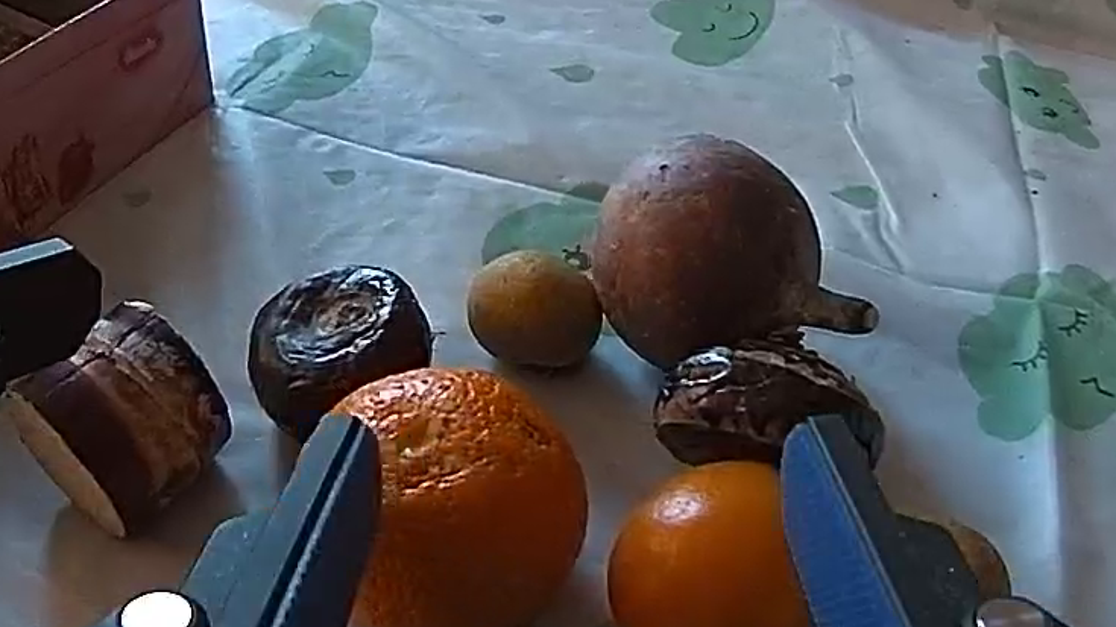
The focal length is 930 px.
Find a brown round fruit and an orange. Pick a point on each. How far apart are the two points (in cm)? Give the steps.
Brown round fruit: pixel (527, 308), depth ≈ 18.2 cm
Orange: pixel (485, 500), depth ≈ 12.7 cm
Gap in the image plane ≈ 2.1 cm
Depth gap = 18.2 - 12.7 = 5.5 cm
Distance = √(gap in the image plane² + depth gap²) = √(2.1² + 5.5²) = 5.9 cm
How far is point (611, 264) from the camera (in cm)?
17.7
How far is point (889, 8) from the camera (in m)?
0.354
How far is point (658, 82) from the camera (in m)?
0.295
